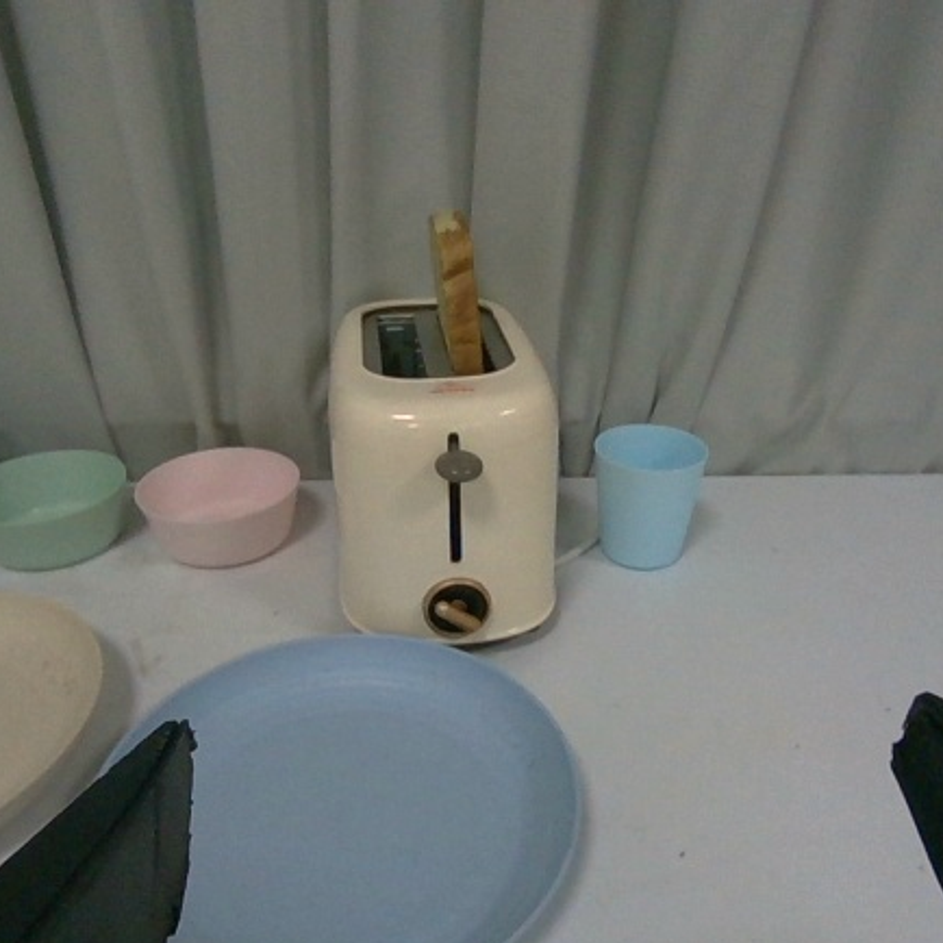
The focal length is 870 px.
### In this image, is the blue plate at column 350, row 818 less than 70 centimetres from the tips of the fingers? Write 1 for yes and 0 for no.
1

